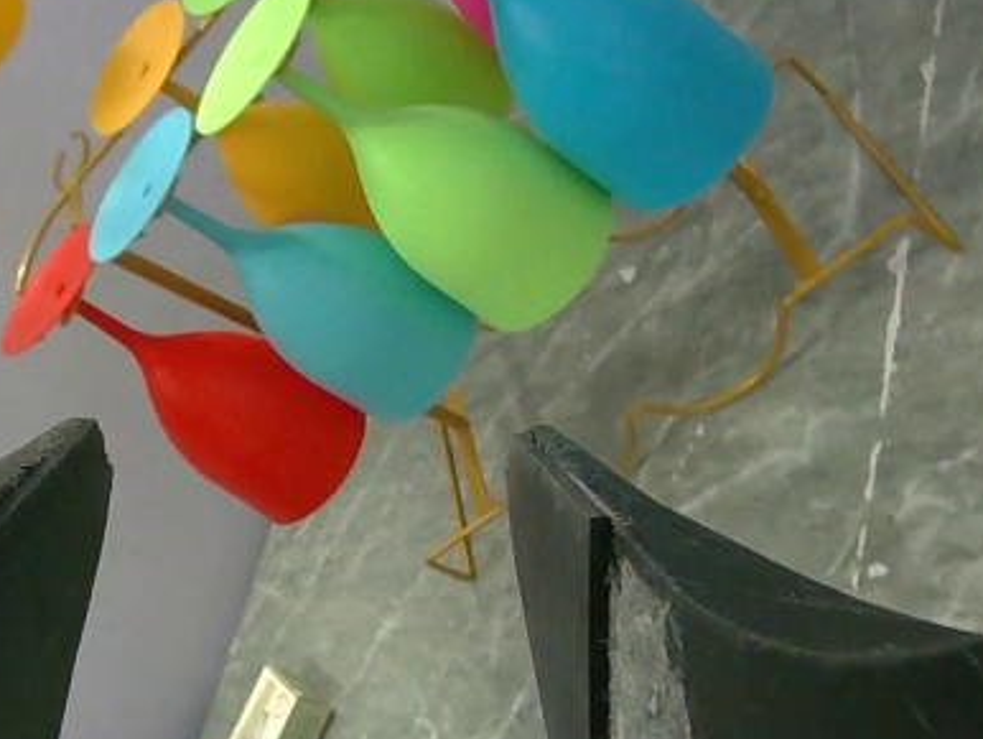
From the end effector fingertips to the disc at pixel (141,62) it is 0.39 meters.
